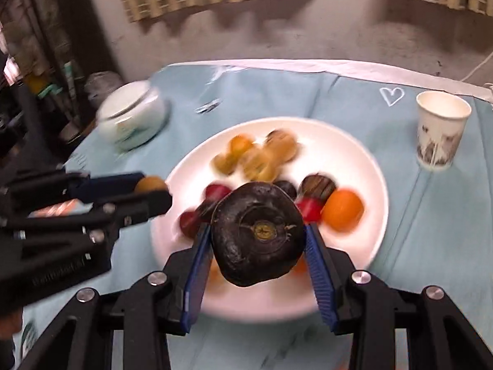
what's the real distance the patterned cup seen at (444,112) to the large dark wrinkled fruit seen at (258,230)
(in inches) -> 9.9
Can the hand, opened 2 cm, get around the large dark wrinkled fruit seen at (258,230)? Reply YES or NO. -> NO
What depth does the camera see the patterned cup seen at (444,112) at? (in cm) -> 22.5
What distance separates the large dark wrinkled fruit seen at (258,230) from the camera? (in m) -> 0.109
